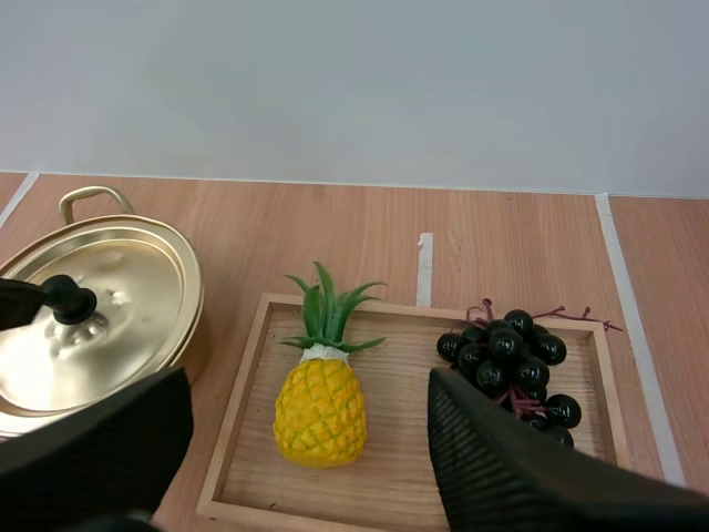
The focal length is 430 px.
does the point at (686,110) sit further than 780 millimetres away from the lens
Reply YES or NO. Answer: NO.
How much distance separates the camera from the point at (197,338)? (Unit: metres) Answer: ~0.316 metres.
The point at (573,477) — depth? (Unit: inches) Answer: ~2.4 inches.
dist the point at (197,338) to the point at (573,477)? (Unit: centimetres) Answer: ~29.6 centimetres.
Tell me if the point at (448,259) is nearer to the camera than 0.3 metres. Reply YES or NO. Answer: NO.
